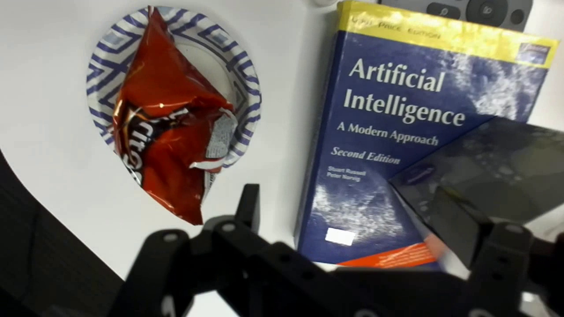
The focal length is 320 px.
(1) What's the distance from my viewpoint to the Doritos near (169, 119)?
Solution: It's about 24.4 centimeters away.
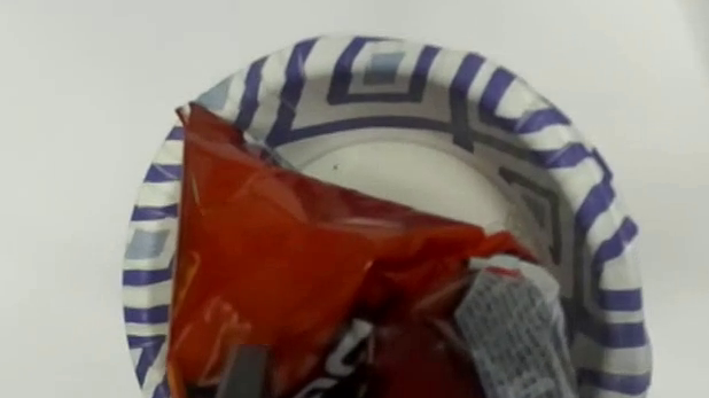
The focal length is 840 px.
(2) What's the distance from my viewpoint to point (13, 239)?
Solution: It's about 31.4 centimeters away.
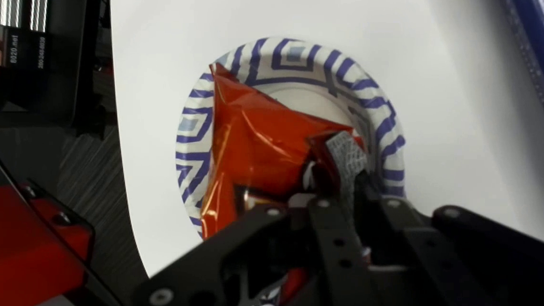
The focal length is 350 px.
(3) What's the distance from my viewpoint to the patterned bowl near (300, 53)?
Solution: It's about 18.8 centimeters away.
